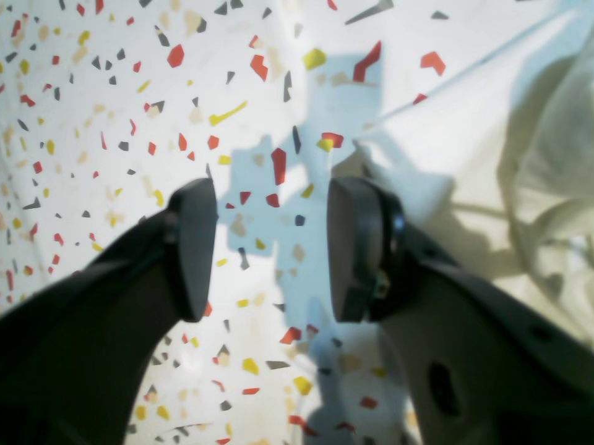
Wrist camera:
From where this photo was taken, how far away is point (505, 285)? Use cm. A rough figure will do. About 16 cm.
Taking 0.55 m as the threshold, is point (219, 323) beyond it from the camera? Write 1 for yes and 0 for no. 0
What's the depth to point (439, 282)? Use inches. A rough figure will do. That's 3 in.
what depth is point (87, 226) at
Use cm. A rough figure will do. About 27 cm from the camera.
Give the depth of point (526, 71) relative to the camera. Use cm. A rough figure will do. Close to 15 cm.
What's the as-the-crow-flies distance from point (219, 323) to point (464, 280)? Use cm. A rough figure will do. About 19 cm, straight-line.
